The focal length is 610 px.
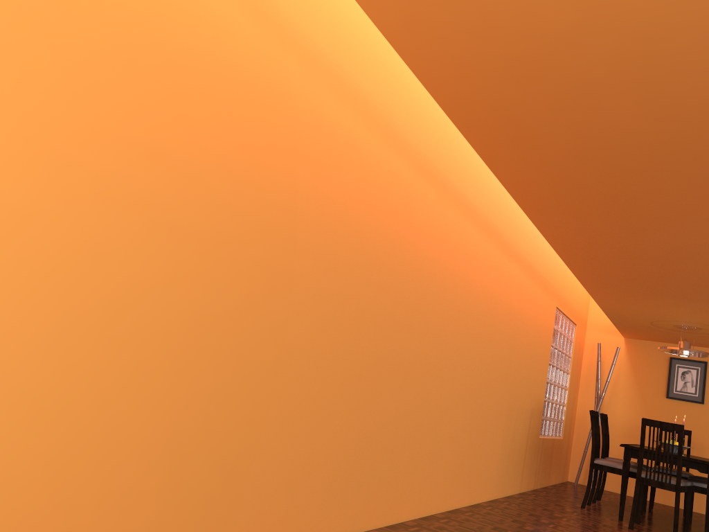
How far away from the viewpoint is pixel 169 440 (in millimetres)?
1807

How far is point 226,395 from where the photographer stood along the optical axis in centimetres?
200

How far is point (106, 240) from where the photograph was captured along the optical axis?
5.17ft

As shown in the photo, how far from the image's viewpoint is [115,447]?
1.64m

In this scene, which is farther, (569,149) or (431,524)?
(431,524)

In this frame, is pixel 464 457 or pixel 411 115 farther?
pixel 464 457

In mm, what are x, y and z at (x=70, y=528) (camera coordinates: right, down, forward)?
(-714, 661, 1545)

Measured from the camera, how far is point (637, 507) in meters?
4.86

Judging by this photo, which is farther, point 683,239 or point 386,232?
point 683,239

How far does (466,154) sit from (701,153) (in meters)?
1.56

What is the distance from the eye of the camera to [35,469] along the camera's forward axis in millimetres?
1453

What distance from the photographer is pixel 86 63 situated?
58.7 inches

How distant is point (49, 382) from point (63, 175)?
49cm

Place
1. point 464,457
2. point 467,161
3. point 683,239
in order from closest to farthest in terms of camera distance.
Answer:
point 683,239 < point 467,161 < point 464,457

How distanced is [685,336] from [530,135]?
13.9ft

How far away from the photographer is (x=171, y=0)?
1.70 meters

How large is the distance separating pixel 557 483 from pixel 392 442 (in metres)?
4.23

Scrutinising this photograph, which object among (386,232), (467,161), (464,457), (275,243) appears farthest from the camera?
(464,457)

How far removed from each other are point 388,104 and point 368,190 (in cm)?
42

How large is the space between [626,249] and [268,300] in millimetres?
2388

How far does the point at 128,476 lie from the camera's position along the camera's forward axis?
169cm

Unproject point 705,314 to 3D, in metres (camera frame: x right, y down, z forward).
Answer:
(2.84, 0.39, 4.96)

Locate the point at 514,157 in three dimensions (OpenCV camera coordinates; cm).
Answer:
(67, -46, 259)
